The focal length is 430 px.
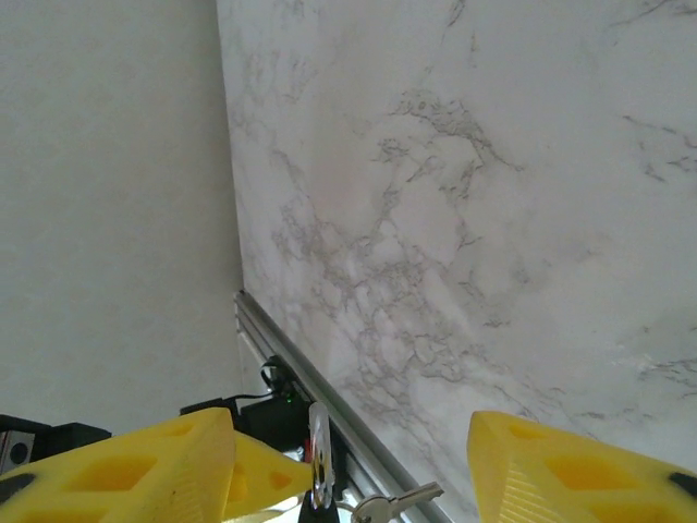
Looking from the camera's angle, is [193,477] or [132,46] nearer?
[193,477]

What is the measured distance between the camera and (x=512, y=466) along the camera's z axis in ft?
0.228

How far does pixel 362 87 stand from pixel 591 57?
0.152 metres

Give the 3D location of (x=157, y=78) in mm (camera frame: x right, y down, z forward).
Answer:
(-269, -263, 600)

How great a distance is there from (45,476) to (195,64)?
665 mm

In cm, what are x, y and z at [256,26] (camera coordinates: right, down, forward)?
(-9.1, -23.7, 42.4)

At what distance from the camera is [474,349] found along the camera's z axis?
0.213 metres

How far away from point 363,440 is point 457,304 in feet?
0.637

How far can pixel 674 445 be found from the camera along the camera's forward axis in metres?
0.135

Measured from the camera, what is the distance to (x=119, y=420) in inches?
27.60

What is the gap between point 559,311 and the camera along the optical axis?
16.5cm

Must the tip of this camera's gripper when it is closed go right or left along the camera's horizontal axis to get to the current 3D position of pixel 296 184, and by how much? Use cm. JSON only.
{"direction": "left", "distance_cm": 4.8}

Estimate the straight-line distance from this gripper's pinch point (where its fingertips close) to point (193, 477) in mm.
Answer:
34

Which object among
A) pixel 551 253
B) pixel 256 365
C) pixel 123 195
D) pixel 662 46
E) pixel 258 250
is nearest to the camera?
pixel 662 46

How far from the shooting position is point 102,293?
25.13 inches

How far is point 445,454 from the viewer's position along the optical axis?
24.9cm

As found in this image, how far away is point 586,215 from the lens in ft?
0.489

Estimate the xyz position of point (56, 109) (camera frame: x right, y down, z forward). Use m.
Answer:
(-0.382, -0.204, 0.555)

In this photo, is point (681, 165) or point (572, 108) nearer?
point (681, 165)

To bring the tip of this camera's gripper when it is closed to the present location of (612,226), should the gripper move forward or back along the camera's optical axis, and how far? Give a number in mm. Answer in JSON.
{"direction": "forward", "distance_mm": 48}

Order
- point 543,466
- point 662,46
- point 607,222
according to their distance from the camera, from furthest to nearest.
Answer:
point 607,222
point 662,46
point 543,466

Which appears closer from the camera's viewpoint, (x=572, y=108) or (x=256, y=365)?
(x=572, y=108)

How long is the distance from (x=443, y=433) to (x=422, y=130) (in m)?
0.170

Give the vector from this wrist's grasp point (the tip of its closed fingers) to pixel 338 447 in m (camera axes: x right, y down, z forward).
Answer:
(-0.010, 0.138, 0.316)

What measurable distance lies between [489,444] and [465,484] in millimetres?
184

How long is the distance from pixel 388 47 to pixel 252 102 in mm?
280

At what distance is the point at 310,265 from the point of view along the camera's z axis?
0.394 m
